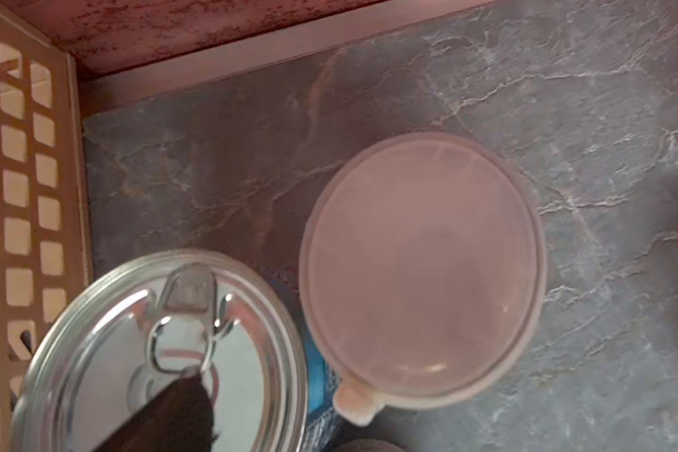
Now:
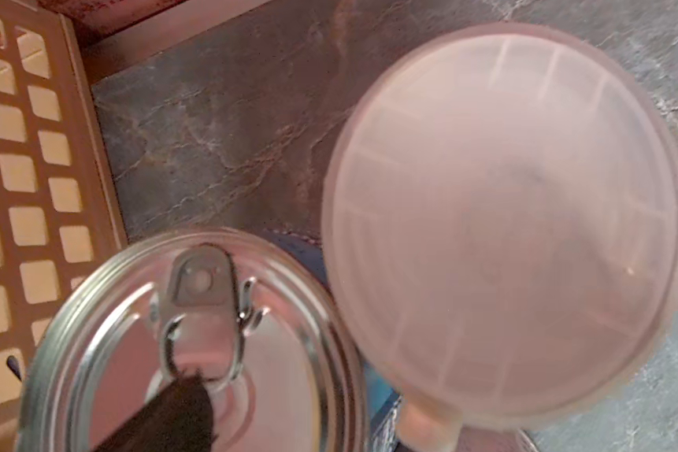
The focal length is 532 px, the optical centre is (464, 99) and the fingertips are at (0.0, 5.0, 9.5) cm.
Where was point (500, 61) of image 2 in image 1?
[435, 158]
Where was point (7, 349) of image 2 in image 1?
out of view
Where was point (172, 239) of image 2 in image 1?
[170, 257]
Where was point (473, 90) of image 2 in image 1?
[416, 175]
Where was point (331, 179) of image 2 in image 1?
[313, 222]
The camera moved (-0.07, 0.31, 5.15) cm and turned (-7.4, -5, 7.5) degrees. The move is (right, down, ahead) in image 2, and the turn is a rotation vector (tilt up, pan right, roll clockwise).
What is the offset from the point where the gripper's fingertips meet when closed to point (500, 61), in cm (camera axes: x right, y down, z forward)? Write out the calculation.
Match in image 1: (435, 158)
Lens distortion: small, but non-square pixels can throw off triangulation
Depth: about 9.7 cm
Right of the camera = (x - centre x) * depth / focal length = (500 - 464) * 9.7 / 532 = 0.7 cm
Down from the camera = (y - centre y) * depth / focal length = (61 - 99) * 9.7 / 532 = -0.7 cm
Offset = (right, down, depth) - fingertips = (0.7, -0.7, 9.7) - (0.0, 5.0, 9.5) = (0.7, -5.7, 0.2) cm
Between the fingers? no
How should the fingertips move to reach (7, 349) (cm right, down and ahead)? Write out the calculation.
Match in image 1: out of view, so can't triangulate
Depth: about 17.5 cm
Right of the camera: about -15.1 cm
Down from the camera: about 7.7 cm
Offset = (right, down, depth) - fingertips = (-15.1, 7.7, 17.5) - (0.0, 5.0, 9.5) = (-15.1, 2.7, 8.0) cm
Between the fingers? no
